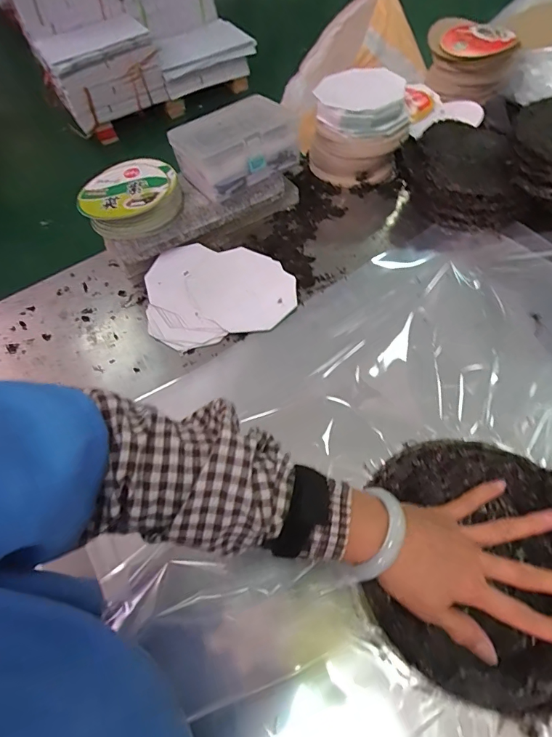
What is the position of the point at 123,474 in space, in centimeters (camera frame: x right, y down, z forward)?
(-10.0, 7.0, 28.2)

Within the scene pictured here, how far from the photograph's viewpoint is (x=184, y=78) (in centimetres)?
201.9

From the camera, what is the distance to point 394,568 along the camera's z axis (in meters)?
0.322

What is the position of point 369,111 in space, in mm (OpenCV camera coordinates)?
(152, -418, 698)

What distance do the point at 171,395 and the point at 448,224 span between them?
0.510 meters

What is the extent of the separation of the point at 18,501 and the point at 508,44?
1.020 metres

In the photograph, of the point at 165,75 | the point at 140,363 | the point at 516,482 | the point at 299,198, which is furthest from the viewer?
the point at 165,75

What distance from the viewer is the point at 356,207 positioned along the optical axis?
0.750 m

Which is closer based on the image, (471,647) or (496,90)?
(471,647)

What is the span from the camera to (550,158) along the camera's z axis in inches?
22.36

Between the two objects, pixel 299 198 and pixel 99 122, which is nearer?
pixel 299 198

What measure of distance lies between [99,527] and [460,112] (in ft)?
2.899

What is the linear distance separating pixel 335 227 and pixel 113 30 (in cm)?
206.5

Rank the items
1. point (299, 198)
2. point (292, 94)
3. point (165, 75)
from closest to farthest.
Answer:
point (299, 198) < point (292, 94) < point (165, 75)

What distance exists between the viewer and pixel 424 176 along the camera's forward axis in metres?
0.675

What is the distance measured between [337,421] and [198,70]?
219.9 centimetres

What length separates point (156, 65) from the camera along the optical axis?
75.94 inches

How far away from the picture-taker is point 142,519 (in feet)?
0.987

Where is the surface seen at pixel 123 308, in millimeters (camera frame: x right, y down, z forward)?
(-237, -93, 668)

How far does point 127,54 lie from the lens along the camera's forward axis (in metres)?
1.844

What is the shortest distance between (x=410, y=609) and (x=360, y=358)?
230mm

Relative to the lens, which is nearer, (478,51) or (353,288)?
(353,288)

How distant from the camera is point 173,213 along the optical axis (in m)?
0.626
